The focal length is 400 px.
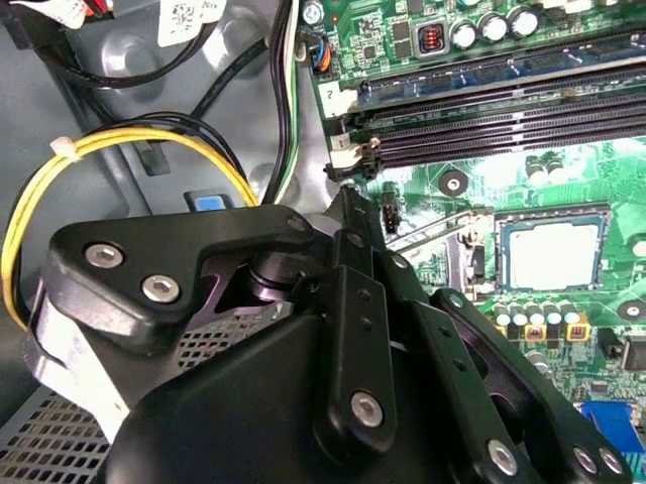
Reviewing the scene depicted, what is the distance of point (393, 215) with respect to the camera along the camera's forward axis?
17.1 cm

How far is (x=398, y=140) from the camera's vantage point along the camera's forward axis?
0.516 feet

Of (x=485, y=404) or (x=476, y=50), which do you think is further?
(x=476, y=50)

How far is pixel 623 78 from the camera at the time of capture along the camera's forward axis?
0.13m

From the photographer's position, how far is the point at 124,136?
0.394 ft

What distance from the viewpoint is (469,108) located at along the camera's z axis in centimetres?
14.7

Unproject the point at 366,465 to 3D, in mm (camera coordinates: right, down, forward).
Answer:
(7, 35, 62)

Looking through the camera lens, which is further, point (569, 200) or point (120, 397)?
point (569, 200)

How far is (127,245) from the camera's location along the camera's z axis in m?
0.08

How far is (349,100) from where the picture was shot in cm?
13.7

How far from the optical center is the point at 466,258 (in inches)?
7.25

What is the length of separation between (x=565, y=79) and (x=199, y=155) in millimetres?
156

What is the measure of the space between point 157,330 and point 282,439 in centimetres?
2.8

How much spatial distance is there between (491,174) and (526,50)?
0.05 m

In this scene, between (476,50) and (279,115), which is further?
(279,115)

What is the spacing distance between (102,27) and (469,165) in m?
0.17

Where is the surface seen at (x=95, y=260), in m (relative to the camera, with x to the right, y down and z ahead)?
(-0.041, 0.004, 0.071)

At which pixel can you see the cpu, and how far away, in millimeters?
(550, 253), 169 millimeters
